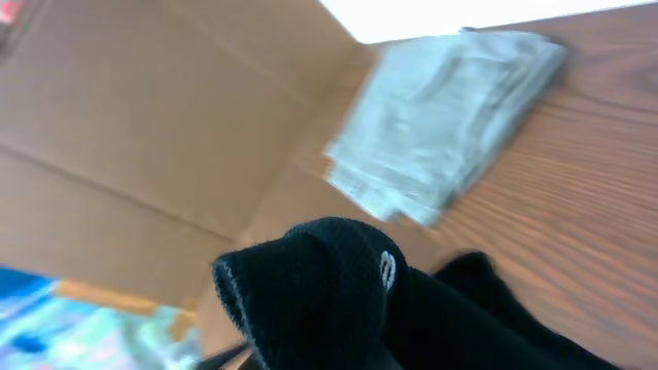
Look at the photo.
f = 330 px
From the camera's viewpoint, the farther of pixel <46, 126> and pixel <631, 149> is pixel <46, 126>.
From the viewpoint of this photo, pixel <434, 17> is 24 inches away.
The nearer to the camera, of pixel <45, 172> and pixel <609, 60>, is pixel <609, 60>.
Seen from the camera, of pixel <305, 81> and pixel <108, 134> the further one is pixel <305, 81>.
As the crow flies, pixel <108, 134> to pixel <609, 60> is 32 inches.
